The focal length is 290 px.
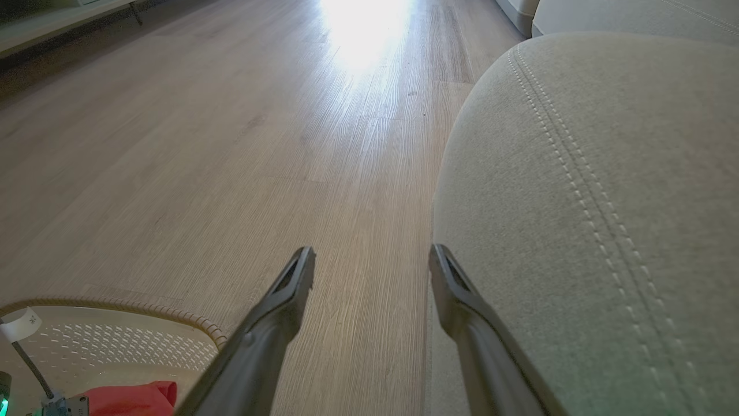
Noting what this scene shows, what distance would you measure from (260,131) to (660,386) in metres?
0.834

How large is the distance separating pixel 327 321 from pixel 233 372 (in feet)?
1.261

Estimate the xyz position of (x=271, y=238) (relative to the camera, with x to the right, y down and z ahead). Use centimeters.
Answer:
(-17.9, 5.6, 52.9)

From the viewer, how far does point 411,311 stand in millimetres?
434

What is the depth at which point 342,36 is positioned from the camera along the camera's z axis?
1.324 m

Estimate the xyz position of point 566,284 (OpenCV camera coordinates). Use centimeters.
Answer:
(8.0, 3.1, 11.6)

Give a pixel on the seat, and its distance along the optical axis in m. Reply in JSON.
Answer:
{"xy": [606, 203], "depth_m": 0.120}

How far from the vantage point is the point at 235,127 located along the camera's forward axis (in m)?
0.785

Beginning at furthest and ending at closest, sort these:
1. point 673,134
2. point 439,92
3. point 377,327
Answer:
point 439,92, point 377,327, point 673,134

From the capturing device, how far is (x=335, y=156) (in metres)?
0.700

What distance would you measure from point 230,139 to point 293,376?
606 mm

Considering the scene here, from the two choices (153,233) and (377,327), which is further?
(153,233)

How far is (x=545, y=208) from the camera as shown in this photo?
14.3 cm

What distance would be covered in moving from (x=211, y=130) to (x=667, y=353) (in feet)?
2.967

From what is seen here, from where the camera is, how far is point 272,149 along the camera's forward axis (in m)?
0.718

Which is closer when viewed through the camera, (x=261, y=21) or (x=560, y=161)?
(x=560, y=161)

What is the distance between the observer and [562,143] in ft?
0.513

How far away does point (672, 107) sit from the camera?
144 millimetres
